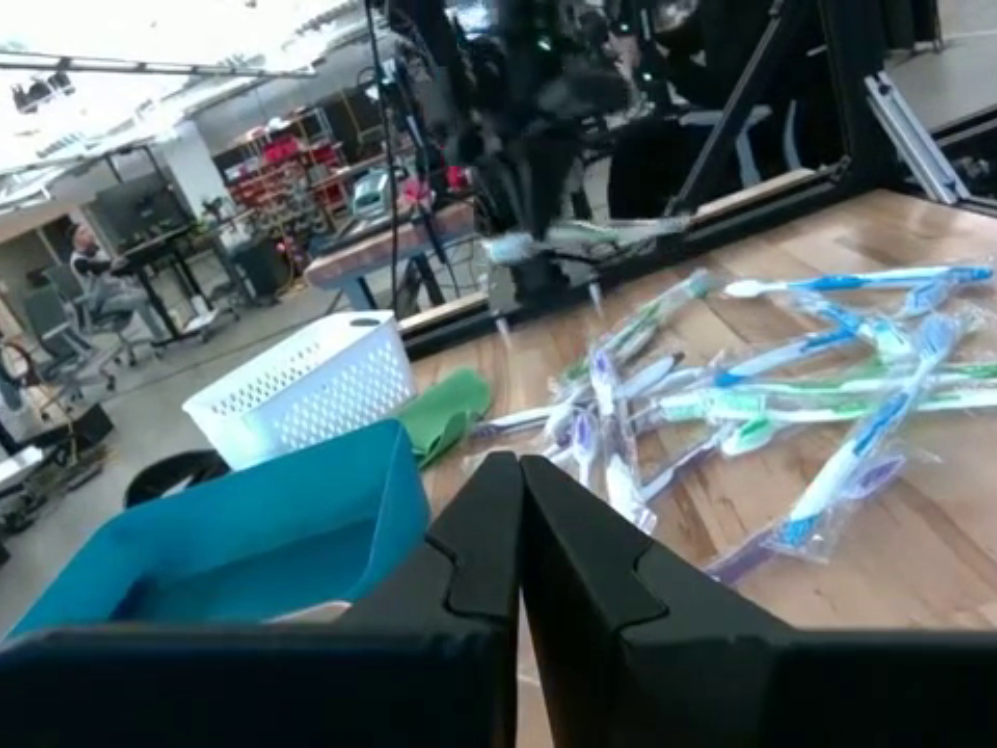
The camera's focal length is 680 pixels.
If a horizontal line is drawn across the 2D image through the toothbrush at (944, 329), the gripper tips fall below it.
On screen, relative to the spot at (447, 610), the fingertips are higher.
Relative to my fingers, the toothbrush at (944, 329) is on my right.
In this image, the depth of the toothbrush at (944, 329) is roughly 39.3 centimeters.
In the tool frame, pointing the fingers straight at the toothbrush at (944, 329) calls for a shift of 27.3 centimeters to the right and 5.0 centimeters down.
